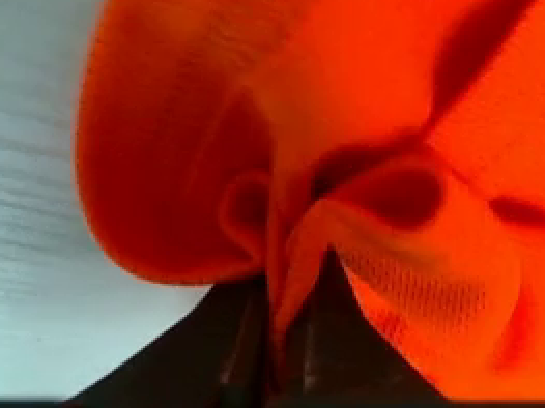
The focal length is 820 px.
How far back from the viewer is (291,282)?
4.86 inches

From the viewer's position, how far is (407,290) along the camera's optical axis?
0.133 meters

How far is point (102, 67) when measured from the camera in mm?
110

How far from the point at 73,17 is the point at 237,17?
0.068 ft

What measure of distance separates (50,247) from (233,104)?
0.165 ft

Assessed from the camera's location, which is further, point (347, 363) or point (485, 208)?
point (485, 208)

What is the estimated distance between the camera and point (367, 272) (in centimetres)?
13.1

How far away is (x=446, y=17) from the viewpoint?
0.357ft

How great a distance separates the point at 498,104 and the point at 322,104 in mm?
27

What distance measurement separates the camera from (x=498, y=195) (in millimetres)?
138

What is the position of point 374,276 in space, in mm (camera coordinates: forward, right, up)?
(131, 16, -12)

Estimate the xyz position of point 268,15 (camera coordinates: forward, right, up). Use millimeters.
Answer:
(106, 0, 25)

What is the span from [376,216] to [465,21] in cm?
3.5

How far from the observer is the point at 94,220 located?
13.1 cm

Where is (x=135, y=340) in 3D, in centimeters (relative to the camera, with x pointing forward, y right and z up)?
(18.3, -3.0, -3.0)

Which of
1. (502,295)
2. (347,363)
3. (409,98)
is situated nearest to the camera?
(347,363)

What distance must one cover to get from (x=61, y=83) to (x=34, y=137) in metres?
0.013

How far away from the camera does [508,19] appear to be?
0.109m

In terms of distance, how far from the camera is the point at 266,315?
0.108m

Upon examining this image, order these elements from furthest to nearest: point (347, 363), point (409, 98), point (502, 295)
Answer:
1. point (502, 295)
2. point (409, 98)
3. point (347, 363)

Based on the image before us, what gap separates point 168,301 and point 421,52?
0.081m

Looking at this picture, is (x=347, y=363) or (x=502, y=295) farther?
(x=502, y=295)
